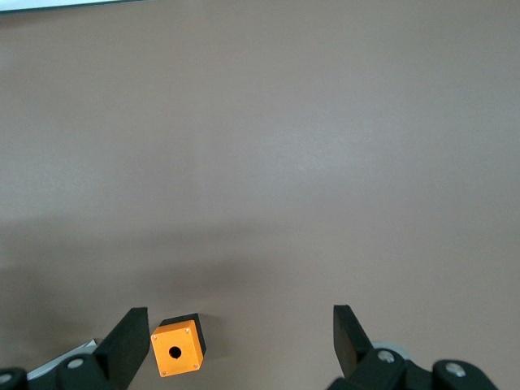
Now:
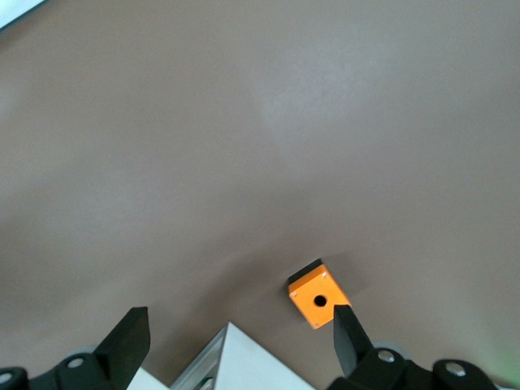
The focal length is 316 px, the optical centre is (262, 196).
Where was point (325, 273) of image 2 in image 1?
[189, 329]
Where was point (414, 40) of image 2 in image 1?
[338, 165]
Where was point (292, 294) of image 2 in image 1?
[153, 336]
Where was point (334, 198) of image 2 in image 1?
[228, 266]
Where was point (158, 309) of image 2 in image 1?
[33, 303]
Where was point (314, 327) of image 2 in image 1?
[162, 374]
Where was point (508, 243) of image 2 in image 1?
hidden
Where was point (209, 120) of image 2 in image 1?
[150, 158]
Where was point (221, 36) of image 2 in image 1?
[188, 97]
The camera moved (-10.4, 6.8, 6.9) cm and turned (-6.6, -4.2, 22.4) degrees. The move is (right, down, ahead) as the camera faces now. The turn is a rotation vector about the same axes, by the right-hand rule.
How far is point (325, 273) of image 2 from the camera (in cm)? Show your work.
Same point in image 1: (189, 329)
Lens distortion: small
Without the rotation = (189, 329) rotated by (6.6, 4.2, -22.4) degrees = (261, 300)
Parallax in x = 261 − 325 = -64 px
Pixels from centre = 261 − 262 = -1 px
Depth = (focal length × move right − pixels from centre × move ahead) / parallax = (316 × (-10.4) − (-1) × 6.9) / (-64) = (-3286.4 − (-6.9)) / (-64) = -3279.5 / (-64) = 51.2 cm
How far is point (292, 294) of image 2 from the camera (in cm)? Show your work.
Same point in image 1: (153, 336)
Lens distortion: small
Without the rotation = (153, 336) rotated by (6.6, 4.2, -22.4) degrees = (233, 318)
Parallax in x = 233 − 292 = -59 px
Pixels from centre = 233 − 262 = -29 px
Depth = (focal length × move right − pixels from centre × move ahead) / parallax = (316 × (-10.4) − (-29) × 6.9) / (-59) = (-3286.4 − (-200.1)) / (-59) = -3086.3 / (-59) = 52.3 cm
